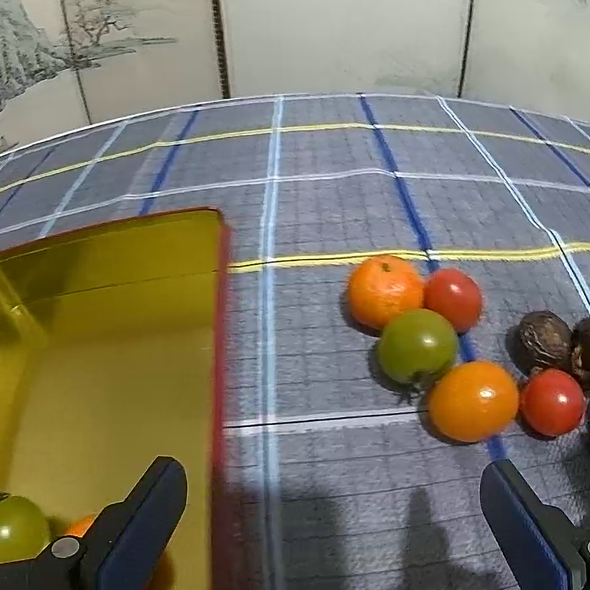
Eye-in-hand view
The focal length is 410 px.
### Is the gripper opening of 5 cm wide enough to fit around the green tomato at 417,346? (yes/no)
yes

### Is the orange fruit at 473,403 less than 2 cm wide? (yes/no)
no

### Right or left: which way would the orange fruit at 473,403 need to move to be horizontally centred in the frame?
left

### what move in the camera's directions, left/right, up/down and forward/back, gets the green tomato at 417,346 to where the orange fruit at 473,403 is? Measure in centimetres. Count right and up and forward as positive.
(2.1, -2.4, -1.5)

